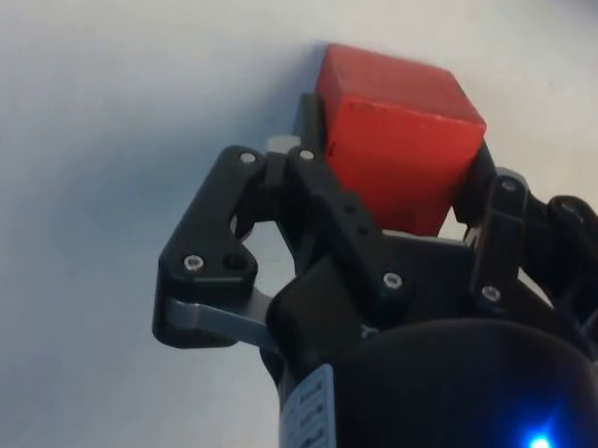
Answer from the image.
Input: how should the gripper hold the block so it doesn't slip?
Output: close the fingers evenly on two opposite flat sides and keep a steady, moderate grip while lifting.
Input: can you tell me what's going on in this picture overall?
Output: a black gripper with jointed fingers is reaching around a red block on a pale, plain surface. a blue light is glowing on the gripper's body near the bottom corner. there isn't much else around.
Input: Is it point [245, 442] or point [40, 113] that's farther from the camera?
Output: Point [245, 442].
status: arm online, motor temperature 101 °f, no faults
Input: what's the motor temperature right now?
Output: the motor temperature is 101 °f.
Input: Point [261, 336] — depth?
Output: 15.3 cm.
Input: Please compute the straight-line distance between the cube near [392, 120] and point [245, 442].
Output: 23.4 cm.
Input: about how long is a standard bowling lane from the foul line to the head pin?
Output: it's 60 feet, or about 18.3 metres.
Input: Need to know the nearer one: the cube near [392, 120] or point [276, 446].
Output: The cube near [392, 120].
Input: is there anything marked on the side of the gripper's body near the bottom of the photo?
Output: yes, there's a pale label with a few lines of blurry print on it.
